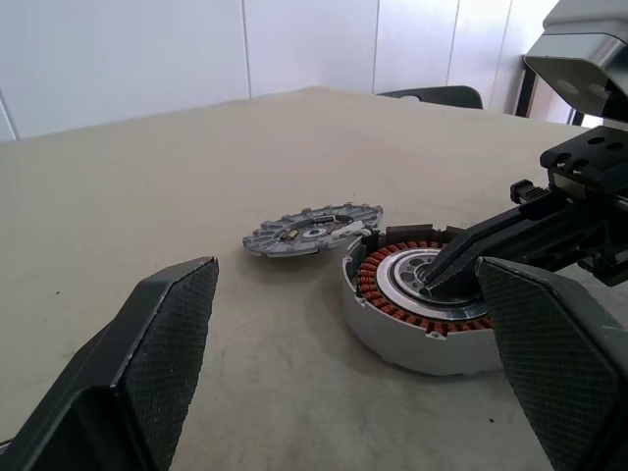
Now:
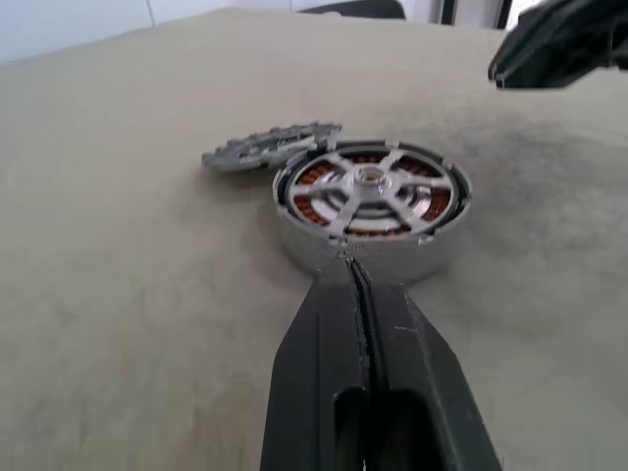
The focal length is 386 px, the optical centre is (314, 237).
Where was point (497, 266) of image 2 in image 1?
hidden
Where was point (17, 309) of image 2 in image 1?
hidden
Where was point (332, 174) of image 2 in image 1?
moved
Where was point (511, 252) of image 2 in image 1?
hidden
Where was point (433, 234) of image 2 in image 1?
moved
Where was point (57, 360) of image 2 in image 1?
hidden
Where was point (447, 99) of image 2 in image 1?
hidden
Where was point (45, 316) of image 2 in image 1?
hidden
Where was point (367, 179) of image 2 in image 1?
moved
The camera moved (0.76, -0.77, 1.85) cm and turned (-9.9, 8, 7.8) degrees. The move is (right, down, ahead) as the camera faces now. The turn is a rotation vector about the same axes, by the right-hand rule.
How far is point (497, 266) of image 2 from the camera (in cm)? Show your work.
In image 1: hidden, so can't triangulate
Depth by eye ≈ 17.6 cm
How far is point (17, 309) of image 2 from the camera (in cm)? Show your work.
In image 1: hidden, so can't triangulate
Depth by eye ≈ 16.8 cm
